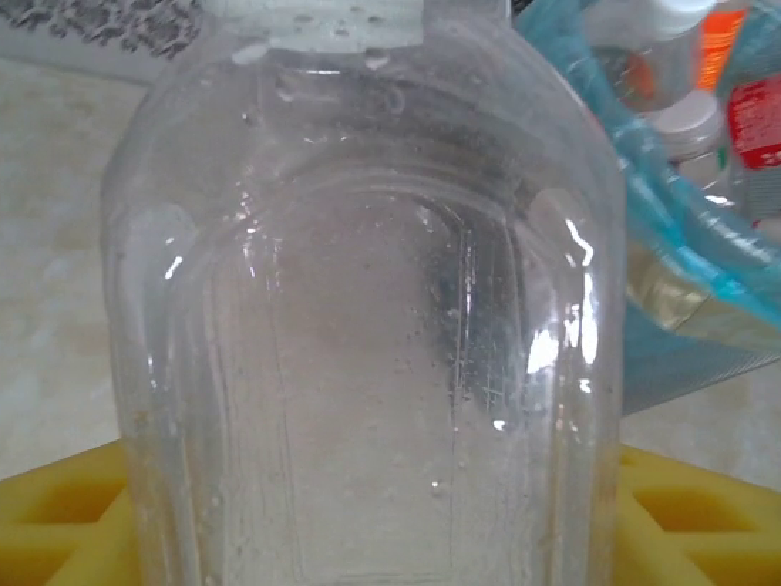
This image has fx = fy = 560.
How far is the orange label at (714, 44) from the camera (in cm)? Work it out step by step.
Real span ≈ 4.5 cm
Edges: (698, 86), (727, 12)
Span in the image = sqrt((727 - 698)^2 + (86 - 12)^2) = 79 px
Distance = focal length * real span / span in the image = 560 * 4.5 / 79 = 31.9 cm
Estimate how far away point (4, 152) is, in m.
0.468
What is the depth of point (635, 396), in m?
0.378
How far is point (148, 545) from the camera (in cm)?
6.5
